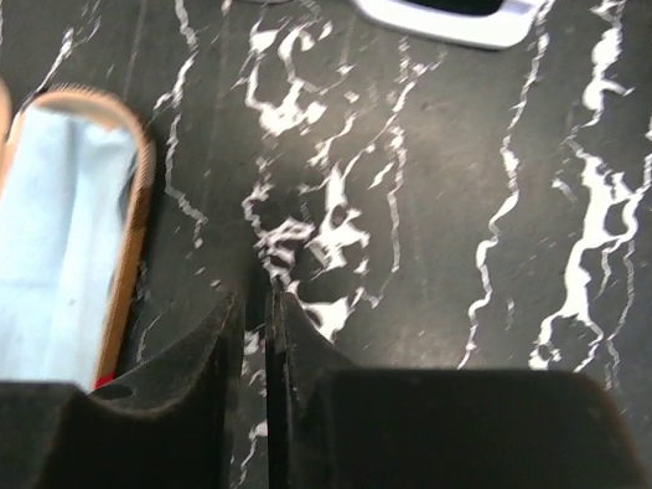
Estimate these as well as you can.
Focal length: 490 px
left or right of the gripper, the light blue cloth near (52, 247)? left
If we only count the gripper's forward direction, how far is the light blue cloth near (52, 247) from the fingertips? 43 mm
